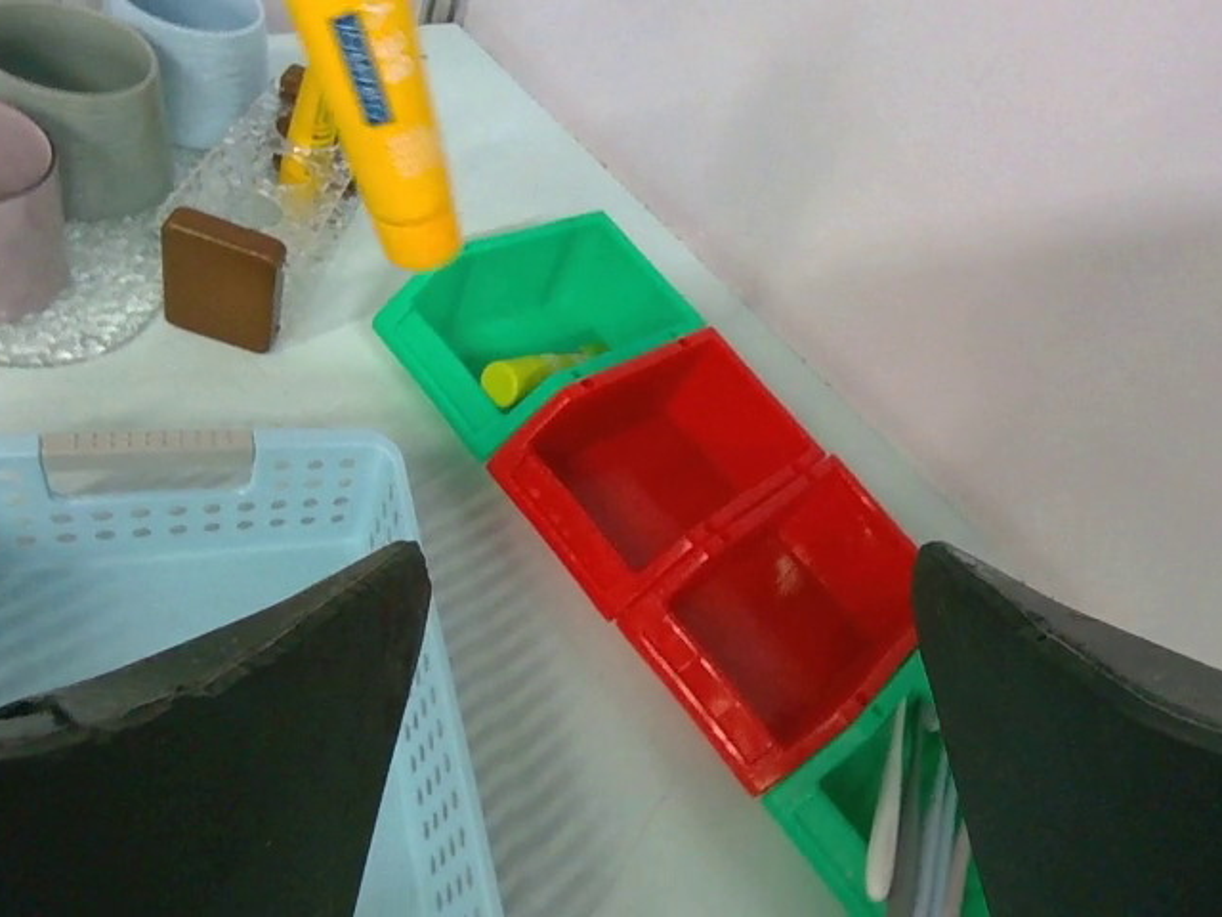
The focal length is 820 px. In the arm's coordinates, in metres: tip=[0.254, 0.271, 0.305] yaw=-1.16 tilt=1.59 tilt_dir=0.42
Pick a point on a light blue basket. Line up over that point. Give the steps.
Light blue basket: at (58, 553)
Going straight down, the gripper lands at: (442, 880)
Error right in the image ~ -0.195 m
Error up in the image ~ 0.126 m
Image right, in the arm's axes = (cos(yaw), sin(yaw)) = (cos(-1.16), sin(-1.16)) = (0.399, -0.917)
Image up, in the arm's axes = (-sin(yaw), cos(yaw)) = (0.917, 0.399)
Move = error right * image right + error up * image up = -0.195 * (0.399, -0.917) + 0.126 * (0.917, 0.399) = (0.038, 0.229) m
New position = tip + move = (0.254, 0.271) + (0.038, 0.229) = (0.292, 0.500) m
Distance to move = sqrt(0.038**2 + 0.229**2) = 0.232 m
Lined up to begin with (within 0.02 m)? 0.232 >= 0.02, so no
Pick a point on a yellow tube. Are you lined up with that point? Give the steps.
Yellow tube: at (401, 142)
Going straight down, the gripper lands at: (442, 880)
Error right in the image ~ -0.075 m
Error up in the image ~ 0.151 m
Image right, in the arm's axes = (cos(yaw), sin(yaw)) = (cos(-1.16), sin(-1.16)) = (0.399, -0.917)
Image up, in the arm's axes = (-sin(yaw), cos(yaw)) = (0.917, 0.399)
Move = error right * image right + error up * image up = -0.075 * (0.399, -0.917) + 0.151 * (0.917, 0.399) = (0.109, 0.129) m
New position = tip + move = (0.254, 0.271) + (0.109, 0.129) = (0.363, 0.400) m
Distance to move = sqrt(0.109**2 + 0.129**2) = 0.169 m
Lined up (within 0.02 m)? 0.169 >= 0.02, so no
